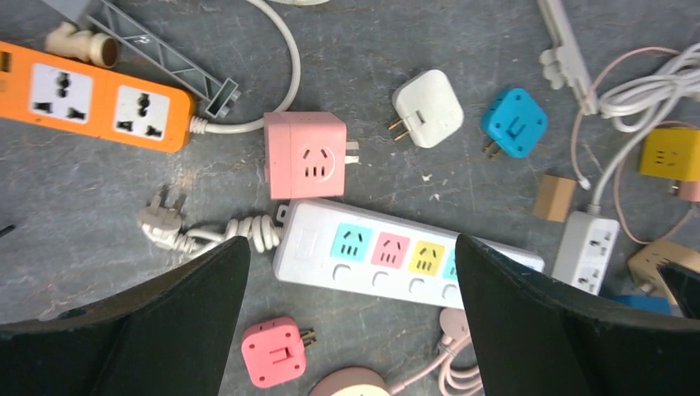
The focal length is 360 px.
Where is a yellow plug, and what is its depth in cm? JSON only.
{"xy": [672, 143], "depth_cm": 42.3}
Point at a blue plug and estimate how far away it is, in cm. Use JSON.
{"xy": [513, 121], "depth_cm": 37.3}
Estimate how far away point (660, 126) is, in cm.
45.6
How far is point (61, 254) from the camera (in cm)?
29.4
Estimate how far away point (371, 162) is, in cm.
35.3
